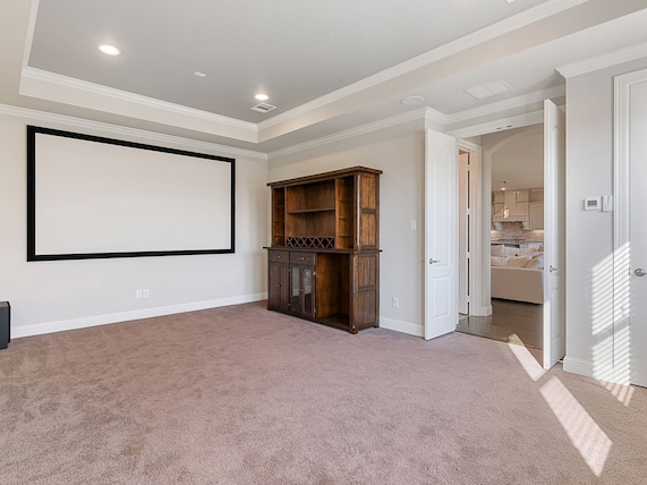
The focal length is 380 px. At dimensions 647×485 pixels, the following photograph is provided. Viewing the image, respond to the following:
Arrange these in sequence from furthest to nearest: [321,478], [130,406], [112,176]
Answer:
[112,176] > [130,406] > [321,478]

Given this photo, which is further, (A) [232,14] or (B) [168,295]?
(B) [168,295]

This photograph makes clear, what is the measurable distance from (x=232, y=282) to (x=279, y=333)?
204 cm

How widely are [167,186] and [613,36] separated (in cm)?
507

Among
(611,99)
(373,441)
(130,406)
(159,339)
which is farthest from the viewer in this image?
(159,339)

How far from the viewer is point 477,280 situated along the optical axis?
554 cm

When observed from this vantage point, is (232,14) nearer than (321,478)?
No

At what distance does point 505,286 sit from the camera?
682cm

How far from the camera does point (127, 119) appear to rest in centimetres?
454

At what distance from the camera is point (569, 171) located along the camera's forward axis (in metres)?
3.22

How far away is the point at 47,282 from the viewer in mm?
4399

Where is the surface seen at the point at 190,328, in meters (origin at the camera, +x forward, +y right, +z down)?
(4.62, -1.63, 1.05)

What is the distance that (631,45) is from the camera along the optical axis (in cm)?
282

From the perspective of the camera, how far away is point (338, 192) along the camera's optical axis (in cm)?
479

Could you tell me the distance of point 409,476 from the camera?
6.06 ft

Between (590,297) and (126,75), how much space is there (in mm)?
4805

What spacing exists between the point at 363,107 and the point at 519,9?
1706mm

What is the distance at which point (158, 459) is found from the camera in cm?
195

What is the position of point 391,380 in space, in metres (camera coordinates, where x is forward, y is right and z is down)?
(3.04, 0.54, 1.10)

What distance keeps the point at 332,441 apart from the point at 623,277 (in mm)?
2543

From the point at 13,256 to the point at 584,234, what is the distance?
571 cm

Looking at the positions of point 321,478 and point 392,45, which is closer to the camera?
point 321,478

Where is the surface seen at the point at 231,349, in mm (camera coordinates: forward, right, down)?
(3777, -922, 1074)
